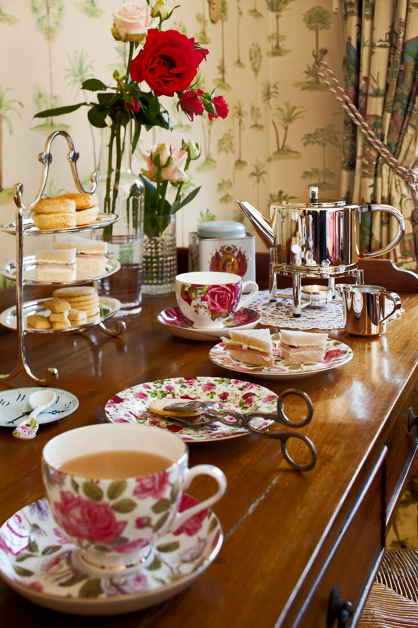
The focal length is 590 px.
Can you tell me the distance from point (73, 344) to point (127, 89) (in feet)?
1.56

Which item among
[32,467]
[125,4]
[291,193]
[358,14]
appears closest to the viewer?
[32,467]

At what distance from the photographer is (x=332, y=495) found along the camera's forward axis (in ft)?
1.76

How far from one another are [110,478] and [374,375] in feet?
1.77

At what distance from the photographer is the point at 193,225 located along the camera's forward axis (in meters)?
1.95

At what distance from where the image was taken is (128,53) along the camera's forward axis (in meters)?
1.51

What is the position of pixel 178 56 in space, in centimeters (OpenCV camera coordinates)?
(-5, -43, 99)

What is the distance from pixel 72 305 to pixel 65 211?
158 millimetres

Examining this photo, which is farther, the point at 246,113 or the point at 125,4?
the point at 246,113

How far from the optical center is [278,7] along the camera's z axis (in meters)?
2.36

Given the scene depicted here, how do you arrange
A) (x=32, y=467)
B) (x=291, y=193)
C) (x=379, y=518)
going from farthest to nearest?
(x=291, y=193) → (x=379, y=518) → (x=32, y=467)

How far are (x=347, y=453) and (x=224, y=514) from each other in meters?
0.17

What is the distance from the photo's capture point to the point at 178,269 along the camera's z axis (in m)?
1.53

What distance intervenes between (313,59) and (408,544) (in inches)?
71.7

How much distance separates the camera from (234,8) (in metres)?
2.08

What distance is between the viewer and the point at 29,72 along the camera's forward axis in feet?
3.84

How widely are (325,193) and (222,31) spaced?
0.79 metres

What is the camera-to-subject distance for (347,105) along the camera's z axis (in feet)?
7.25

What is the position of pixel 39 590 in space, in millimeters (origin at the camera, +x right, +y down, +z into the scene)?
(-114, 185, 397)

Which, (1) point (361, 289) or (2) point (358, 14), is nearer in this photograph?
(1) point (361, 289)

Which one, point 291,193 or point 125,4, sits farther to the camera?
point 291,193

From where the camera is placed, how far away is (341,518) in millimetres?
534

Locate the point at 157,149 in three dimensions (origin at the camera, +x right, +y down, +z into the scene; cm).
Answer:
(-11, -35, 124)
